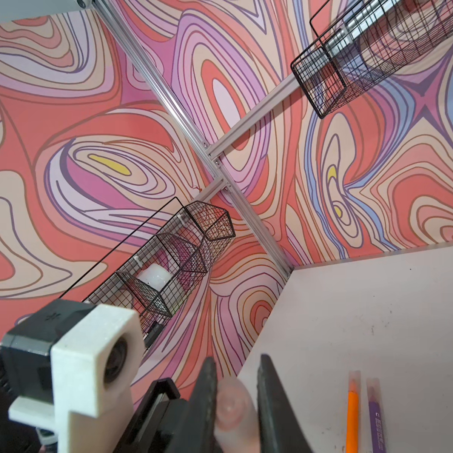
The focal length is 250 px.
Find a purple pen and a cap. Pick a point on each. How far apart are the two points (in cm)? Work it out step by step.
Purple pen: at (374, 419), depth ≈ 37.5 cm
Cap: at (233, 408), depth ≈ 6.9 cm
Difference in the image plane ≈ 30.6 cm
Depth difference = 37.5 − 6.9 = 30.6 cm
Total distance = √(difference in the image plane² + depth difference²) = √(30.6² + 30.6²) = 43.3 cm
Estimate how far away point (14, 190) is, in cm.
51.2
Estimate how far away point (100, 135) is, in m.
0.639
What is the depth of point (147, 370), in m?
0.586
